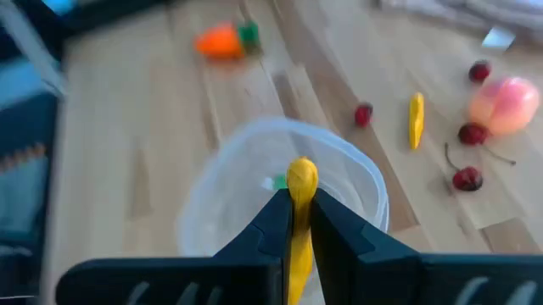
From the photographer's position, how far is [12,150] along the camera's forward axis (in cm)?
37.6

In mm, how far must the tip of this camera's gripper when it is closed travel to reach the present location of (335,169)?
184

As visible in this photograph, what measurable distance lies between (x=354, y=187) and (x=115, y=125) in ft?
1.045

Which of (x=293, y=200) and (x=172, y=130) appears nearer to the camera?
(x=293, y=200)

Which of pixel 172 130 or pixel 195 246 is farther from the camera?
pixel 172 130

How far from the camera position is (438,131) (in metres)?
0.284

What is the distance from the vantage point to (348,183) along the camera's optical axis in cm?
27.7

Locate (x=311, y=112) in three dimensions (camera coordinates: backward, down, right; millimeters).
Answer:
(-323, -48, 42)

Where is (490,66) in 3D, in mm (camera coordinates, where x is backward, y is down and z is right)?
(-302, -96, 238)

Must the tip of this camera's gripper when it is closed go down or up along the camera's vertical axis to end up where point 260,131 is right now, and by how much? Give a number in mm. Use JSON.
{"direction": "up", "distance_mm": 44}

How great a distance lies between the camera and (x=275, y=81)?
0.352 meters

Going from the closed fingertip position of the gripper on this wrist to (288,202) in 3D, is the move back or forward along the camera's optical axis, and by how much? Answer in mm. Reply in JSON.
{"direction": "back", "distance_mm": 18}

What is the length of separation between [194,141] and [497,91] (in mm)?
318

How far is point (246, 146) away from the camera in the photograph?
32.0 centimetres

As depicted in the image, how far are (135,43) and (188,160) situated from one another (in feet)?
0.800

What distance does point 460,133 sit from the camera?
27.6 centimetres

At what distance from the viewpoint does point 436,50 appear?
32.4 cm

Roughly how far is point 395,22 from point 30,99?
1.758 ft

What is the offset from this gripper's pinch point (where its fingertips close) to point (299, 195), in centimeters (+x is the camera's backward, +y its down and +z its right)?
(1.0, -0.4, -0.2)

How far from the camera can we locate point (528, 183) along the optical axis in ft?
0.820

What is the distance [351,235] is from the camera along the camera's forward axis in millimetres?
68

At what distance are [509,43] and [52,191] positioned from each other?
1.883 feet

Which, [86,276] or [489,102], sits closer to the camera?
[86,276]

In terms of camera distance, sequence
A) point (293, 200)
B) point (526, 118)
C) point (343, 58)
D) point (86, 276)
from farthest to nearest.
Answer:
point (343, 58) → point (526, 118) → point (293, 200) → point (86, 276)

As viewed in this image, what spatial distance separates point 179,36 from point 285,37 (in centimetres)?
16.8

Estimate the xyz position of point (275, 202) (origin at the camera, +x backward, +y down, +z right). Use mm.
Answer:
(-91, 16, 0)

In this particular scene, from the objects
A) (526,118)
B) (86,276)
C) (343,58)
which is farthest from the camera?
(343,58)
